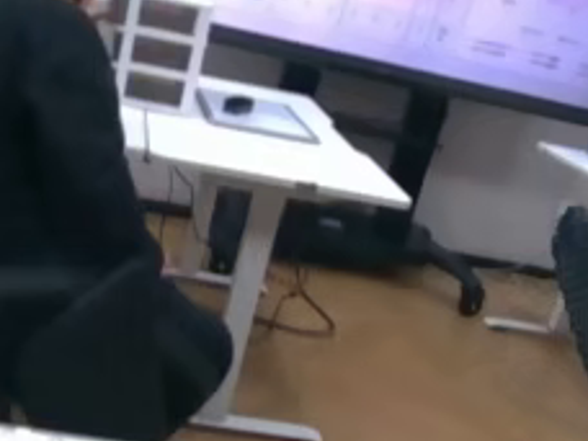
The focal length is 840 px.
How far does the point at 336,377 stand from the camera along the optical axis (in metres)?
2.559

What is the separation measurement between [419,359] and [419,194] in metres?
0.879

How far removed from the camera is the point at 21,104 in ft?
3.845

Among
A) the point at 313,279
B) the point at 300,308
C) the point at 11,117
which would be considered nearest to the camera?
the point at 11,117

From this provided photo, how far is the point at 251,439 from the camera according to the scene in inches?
83.13

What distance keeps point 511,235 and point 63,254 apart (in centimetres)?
299.3

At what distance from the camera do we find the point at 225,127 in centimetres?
214.5

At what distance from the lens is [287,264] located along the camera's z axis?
334.9 cm

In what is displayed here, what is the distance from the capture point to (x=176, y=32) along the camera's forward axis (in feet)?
6.852

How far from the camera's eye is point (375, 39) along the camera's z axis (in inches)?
123.83

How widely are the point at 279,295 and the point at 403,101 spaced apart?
3.143 ft

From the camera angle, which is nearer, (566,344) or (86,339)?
(86,339)

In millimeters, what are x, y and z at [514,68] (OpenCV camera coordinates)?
(791, -553, 3258)

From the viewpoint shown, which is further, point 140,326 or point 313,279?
point 313,279

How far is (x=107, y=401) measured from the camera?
1263 millimetres

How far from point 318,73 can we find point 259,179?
5.040 feet

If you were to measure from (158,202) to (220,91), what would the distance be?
1229 mm

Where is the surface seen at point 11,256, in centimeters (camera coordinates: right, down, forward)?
(-41.3, 5.2, 117.9)

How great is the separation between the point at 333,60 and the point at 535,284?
58.25 inches

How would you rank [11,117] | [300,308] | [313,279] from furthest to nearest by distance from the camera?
1. [313,279]
2. [300,308]
3. [11,117]

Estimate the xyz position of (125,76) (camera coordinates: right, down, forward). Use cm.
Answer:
(-43.1, -36.5, 210.4)

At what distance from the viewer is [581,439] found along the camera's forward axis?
8.527 ft
